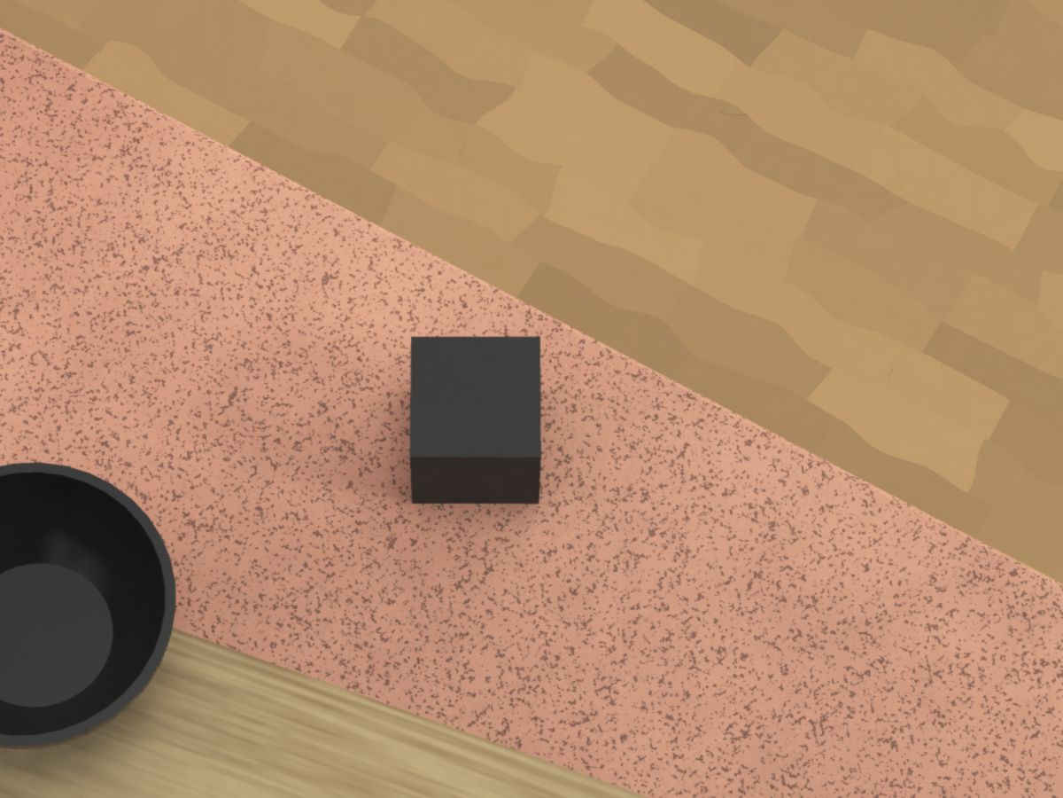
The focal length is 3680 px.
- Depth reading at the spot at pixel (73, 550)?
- 1070 millimetres.
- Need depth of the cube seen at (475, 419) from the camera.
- 1055 millimetres.
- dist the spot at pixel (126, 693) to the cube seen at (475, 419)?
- 127 millimetres.
